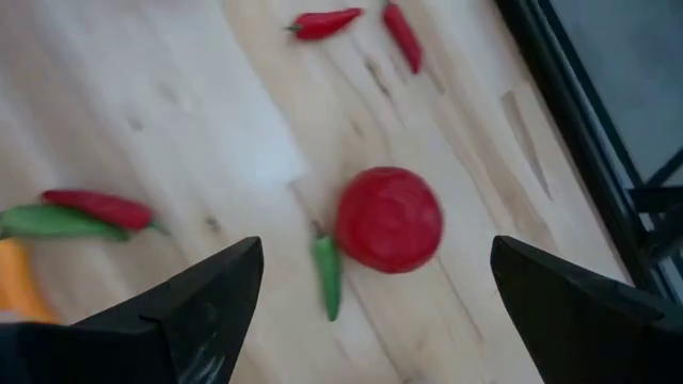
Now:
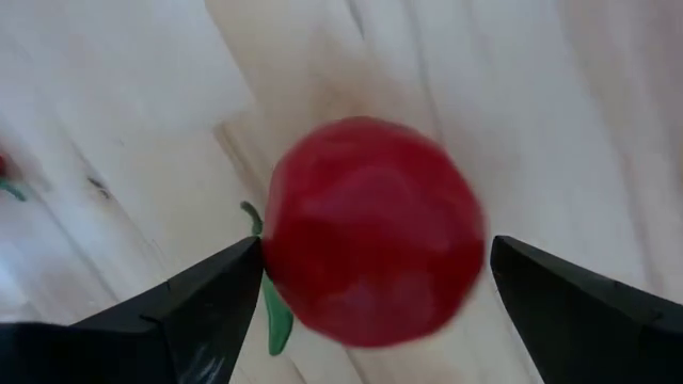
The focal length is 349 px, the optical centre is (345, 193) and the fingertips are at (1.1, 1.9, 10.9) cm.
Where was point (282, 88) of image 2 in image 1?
[324, 163]
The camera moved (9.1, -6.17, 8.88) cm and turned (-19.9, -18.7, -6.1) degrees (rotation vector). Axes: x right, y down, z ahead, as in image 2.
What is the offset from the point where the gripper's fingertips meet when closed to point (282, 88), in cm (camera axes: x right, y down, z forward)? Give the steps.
In image 1: (324, 163)
Lens distortion: small
Without the rotation = (324, 163) rotated by (19.9, 18.7, 6.1) degrees = (456, 31)
Parallax in x = 456 - 282 = 174 px
Pixels from centre = 456 - 345 = 111 px
Depth = (focal length · move right - pixels from centre · move ahead) / parallax = (349 · 9.1 - 111 · 8.88) / 174 = (3175.9 - 985.68) / 174 = 2190.22 / 174 = 12.6 cm
Right of the camera = (x - centre x) · depth / focal length = (282 - 345) · 12.6 / 349 = -2.3 cm
Down from the camera = (y - centre y) · depth / focal length = (88 - 193) · 12.6 / 349 = -3.8 cm
From the fingertips = (right, down, depth) - fingertips = (-2.3, -3.8, 12.6) - (1.1, 1.9, 10.9) = (-3.4, -5.7, 1.7) cm
Would the fingertips close on that exact spot? no
